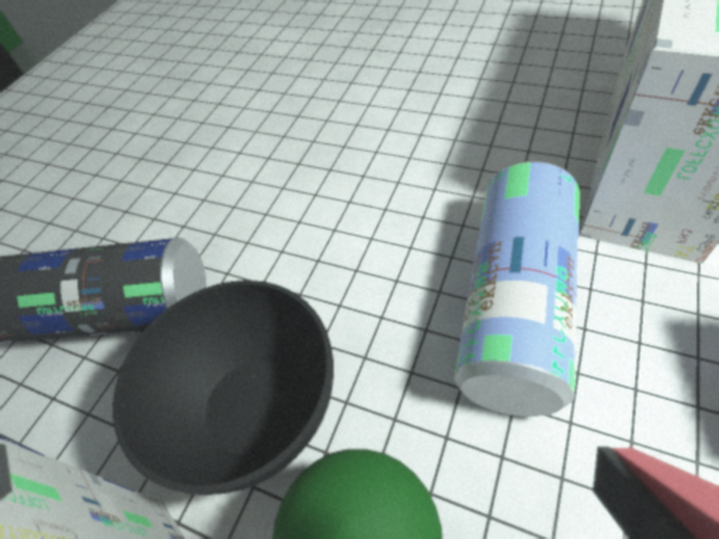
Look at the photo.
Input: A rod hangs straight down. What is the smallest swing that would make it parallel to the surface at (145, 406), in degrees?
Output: 22°
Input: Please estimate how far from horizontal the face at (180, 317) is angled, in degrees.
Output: 81°
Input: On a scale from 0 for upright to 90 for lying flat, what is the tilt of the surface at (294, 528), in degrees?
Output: 54°
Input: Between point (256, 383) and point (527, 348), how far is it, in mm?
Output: 144 millimetres
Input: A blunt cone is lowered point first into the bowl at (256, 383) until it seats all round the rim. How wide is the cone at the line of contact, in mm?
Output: 97 millimetres
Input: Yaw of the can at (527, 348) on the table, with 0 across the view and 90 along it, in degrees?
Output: 74°
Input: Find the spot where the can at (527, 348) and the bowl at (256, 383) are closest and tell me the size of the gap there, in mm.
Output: 57 millimetres
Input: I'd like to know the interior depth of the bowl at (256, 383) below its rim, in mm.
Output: 44 millimetres
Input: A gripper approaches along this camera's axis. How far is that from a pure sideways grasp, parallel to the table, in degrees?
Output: 54°
